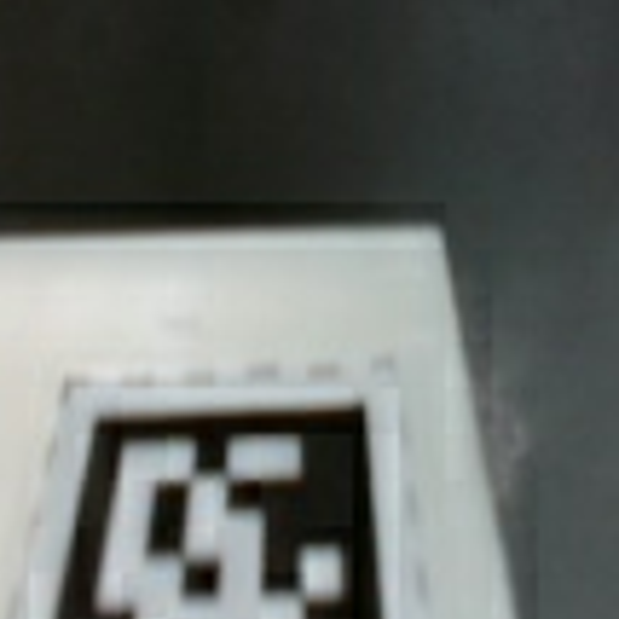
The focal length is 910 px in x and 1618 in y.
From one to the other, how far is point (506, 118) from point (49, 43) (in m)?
0.067

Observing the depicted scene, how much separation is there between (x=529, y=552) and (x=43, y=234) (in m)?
0.083

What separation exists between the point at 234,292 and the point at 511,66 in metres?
0.056

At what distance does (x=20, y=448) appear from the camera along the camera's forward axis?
79mm

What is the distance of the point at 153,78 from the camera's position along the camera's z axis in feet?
0.433

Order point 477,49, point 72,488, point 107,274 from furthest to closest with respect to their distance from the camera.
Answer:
1. point 477,49
2. point 107,274
3. point 72,488

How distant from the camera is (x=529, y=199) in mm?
137

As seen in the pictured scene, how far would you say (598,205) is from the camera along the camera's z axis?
0.449 ft

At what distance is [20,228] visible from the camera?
13.8 centimetres

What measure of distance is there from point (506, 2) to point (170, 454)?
73 millimetres

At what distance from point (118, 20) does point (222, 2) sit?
0.015 meters

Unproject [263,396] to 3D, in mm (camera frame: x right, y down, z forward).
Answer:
(-4, 4, 83)

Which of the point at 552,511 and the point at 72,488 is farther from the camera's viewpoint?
the point at 552,511

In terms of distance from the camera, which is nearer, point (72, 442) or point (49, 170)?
point (72, 442)

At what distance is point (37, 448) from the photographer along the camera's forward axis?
79mm

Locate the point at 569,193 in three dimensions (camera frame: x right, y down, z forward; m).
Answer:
(0.039, -0.010, 0.137)

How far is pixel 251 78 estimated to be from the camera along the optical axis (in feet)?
0.434

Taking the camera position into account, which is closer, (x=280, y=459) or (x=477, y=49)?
(x=280, y=459)

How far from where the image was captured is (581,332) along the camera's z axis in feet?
0.465

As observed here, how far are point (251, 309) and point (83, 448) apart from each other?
0.020 m

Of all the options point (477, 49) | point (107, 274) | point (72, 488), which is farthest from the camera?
point (477, 49)

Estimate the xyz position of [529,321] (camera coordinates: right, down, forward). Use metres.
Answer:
(0.034, 0.001, 0.141)

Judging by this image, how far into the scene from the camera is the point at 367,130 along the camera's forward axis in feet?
0.440
